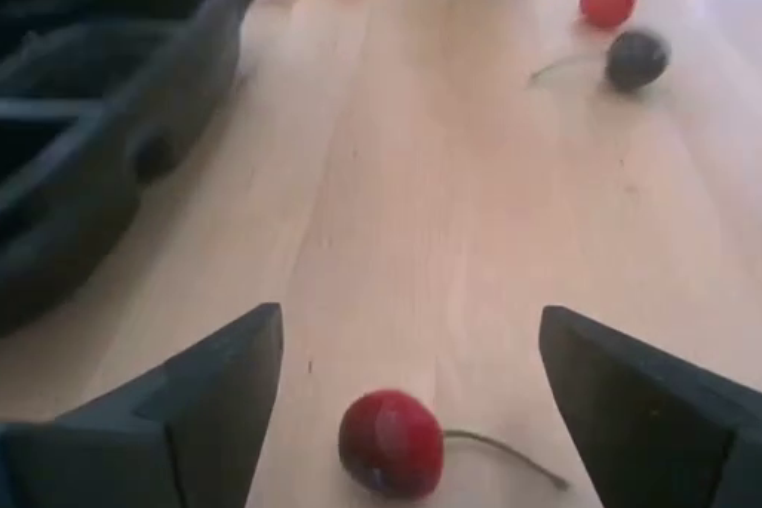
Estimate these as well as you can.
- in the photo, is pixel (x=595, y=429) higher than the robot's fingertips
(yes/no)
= no
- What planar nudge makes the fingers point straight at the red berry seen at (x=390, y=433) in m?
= left: 0.005; down: 0.014
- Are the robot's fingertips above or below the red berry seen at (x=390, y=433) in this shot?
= above
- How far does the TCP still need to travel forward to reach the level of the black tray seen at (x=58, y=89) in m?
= 0.142
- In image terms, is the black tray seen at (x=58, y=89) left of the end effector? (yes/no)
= yes
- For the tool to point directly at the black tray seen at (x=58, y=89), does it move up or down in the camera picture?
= up
